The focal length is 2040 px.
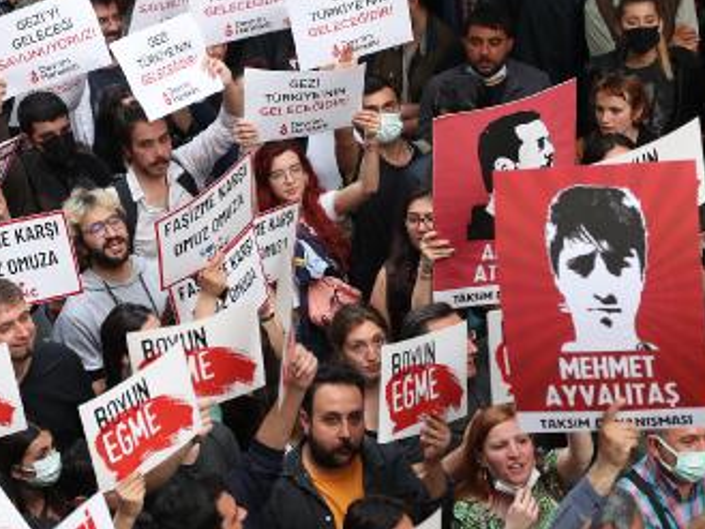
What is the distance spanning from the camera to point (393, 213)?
28.1ft

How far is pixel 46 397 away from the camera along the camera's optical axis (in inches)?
278

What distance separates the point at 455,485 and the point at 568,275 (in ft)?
2.43

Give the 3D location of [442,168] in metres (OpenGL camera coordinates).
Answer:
(0.33, 0.35, -7.43)

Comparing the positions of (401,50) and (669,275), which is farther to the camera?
(401,50)

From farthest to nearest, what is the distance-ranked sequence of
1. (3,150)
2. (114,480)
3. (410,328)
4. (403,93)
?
(403,93), (3,150), (410,328), (114,480)

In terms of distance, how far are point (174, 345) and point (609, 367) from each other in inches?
52.9

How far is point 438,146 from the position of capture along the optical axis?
745 cm

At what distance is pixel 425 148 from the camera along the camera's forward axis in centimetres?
896

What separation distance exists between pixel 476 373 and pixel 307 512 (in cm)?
144

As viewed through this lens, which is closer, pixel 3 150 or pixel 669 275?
pixel 669 275

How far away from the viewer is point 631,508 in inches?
213

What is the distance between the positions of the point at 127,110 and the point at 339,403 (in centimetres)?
329

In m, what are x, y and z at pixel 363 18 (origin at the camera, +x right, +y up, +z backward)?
(0.05, 1.15, -9.58)

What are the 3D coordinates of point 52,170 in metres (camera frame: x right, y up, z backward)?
(-1.34, 0.42, -9.13)

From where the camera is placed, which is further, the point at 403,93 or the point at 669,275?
the point at 403,93

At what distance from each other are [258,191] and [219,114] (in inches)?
38.8

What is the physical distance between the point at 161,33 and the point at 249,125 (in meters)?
0.84

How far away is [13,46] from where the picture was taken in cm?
968

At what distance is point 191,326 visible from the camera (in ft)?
21.7

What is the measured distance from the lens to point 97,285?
786 cm

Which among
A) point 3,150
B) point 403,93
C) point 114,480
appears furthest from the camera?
point 403,93

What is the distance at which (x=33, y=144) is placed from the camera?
9.18 m
